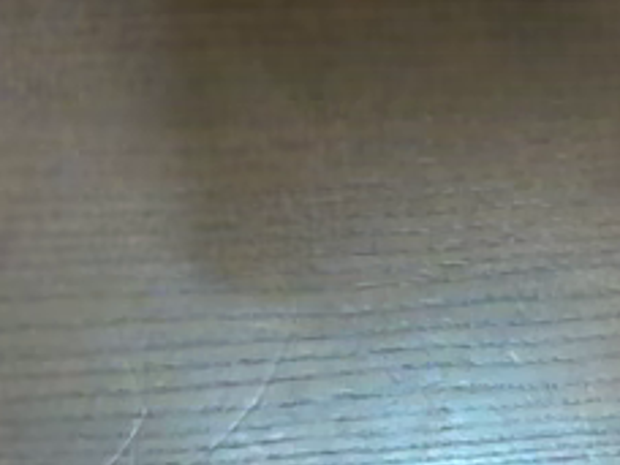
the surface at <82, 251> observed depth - 19.2cm.
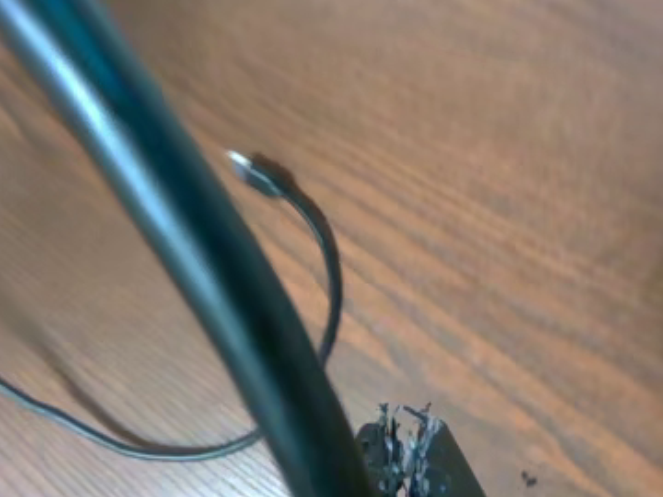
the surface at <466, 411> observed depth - 25.7cm.
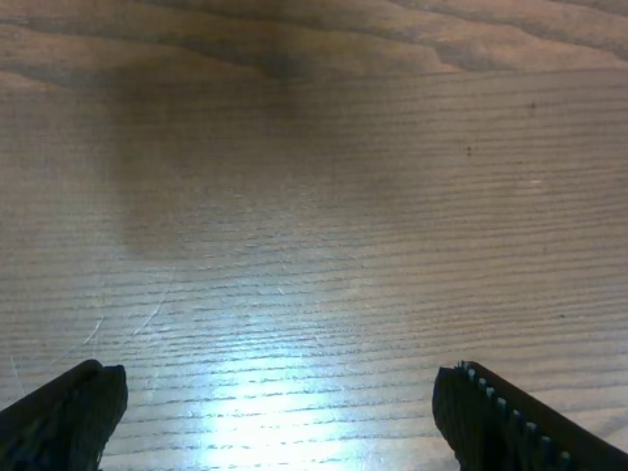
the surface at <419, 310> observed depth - 20.9cm.
